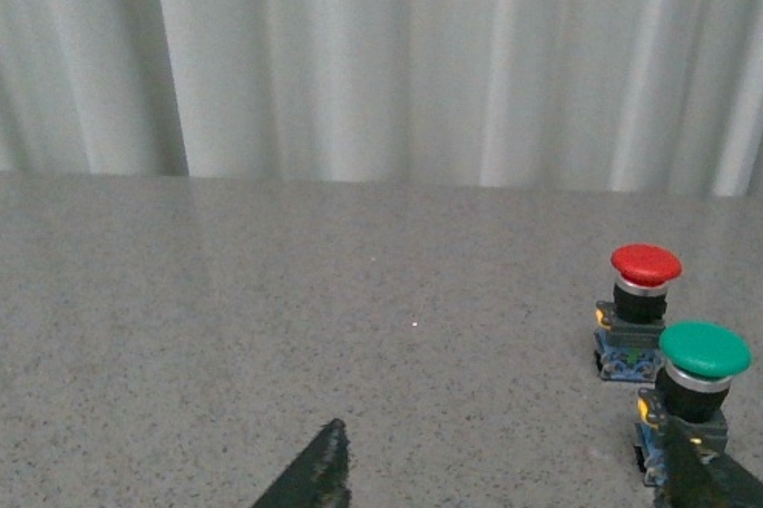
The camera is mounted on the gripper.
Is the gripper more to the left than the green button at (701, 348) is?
Yes.
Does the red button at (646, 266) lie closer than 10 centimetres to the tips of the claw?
No.
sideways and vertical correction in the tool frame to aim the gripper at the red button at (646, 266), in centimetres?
The sideways and vertical offset from the gripper's axis to the red button at (646, 266) is 10.5 centimetres to the right and 8.3 centimetres down.
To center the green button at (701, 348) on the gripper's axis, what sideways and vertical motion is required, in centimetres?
The gripper should go 10.3 centimetres to the right and 7.9 centimetres down.
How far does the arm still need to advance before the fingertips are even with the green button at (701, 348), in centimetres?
Around 13.8 centimetres to go.
